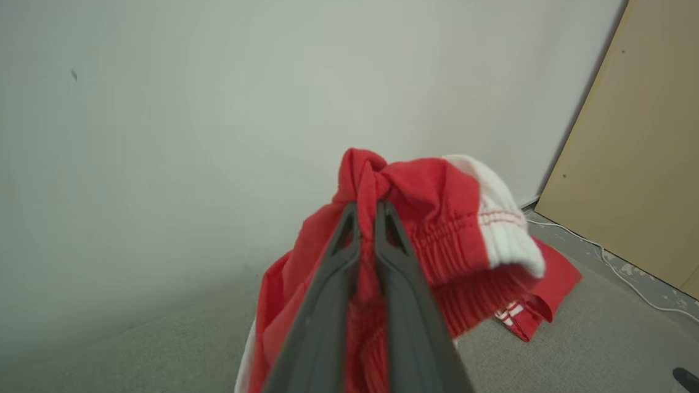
The wooden panel at [677, 134] lies at roughly 32 in from the camera.
The spot at pixel [638, 160] lies at roughly 36 in from the camera.
The spot at pixel [105, 62] lies at roughly 12 in from the camera.
The spot at pixel [212, 7] lies at roughly 13 in from the camera.
